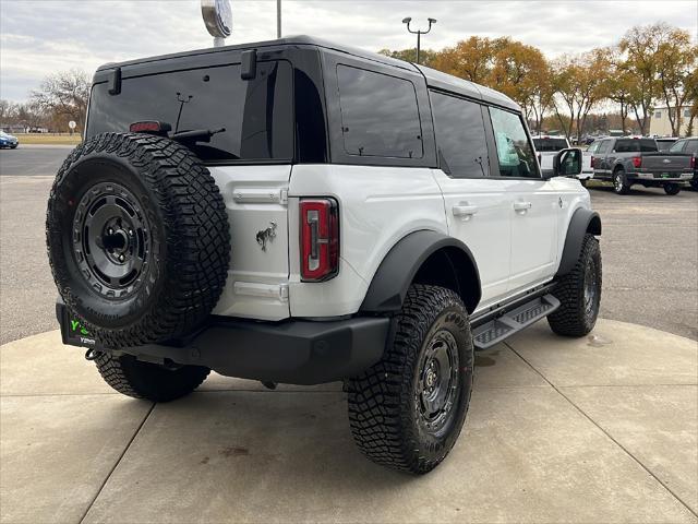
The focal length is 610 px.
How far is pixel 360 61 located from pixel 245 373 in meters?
1.54

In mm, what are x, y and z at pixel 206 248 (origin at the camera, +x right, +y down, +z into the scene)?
(-573, -55, 2475)

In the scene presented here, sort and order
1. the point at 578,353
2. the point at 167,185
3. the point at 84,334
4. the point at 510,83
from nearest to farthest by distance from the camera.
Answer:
the point at 167,185, the point at 84,334, the point at 578,353, the point at 510,83

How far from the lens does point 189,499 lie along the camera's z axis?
9.48 feet

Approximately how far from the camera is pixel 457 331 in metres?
3.22

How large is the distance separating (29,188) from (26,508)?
19460mm

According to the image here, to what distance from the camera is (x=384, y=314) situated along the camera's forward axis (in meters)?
2.77

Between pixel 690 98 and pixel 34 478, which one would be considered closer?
pixel 34 478

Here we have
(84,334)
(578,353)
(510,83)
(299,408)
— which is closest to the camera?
(84,334)

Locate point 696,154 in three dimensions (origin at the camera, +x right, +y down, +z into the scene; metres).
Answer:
(11.56, -3.57, 20.45)

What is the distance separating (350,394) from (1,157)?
40.7 meters

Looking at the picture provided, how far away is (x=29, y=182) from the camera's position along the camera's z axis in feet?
71.7

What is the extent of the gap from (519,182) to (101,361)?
3.01 metres

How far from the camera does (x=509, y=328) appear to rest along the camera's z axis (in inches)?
165

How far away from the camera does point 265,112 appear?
2672 mm

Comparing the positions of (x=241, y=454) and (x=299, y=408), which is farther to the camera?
(x=299, y=408)

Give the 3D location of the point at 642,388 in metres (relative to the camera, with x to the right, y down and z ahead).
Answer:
(2.03, 0.87, 4.25)

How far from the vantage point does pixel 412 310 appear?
289 cm

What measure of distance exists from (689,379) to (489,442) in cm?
190

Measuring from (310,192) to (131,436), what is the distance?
6.60 ft

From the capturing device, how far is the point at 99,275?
105 inches

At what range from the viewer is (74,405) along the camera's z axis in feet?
13.1

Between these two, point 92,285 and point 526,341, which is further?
point 526,341
